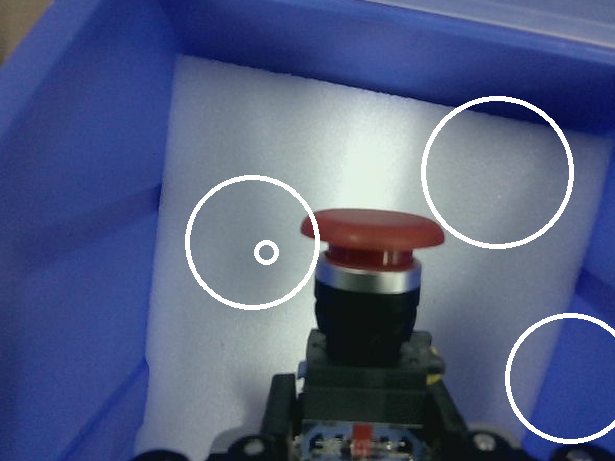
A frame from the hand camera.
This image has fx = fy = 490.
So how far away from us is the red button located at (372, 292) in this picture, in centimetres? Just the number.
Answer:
13.0
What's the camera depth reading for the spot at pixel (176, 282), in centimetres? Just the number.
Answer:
21.3
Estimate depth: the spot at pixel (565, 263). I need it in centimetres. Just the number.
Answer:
19.5
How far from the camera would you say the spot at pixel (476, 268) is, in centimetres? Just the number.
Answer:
20.0
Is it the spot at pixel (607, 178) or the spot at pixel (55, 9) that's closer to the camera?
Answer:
spot at pixel (55, 9)
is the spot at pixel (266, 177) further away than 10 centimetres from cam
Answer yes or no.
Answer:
yes
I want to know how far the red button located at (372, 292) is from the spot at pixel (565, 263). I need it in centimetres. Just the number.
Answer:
10.9
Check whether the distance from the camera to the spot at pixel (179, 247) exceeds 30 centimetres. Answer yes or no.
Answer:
no
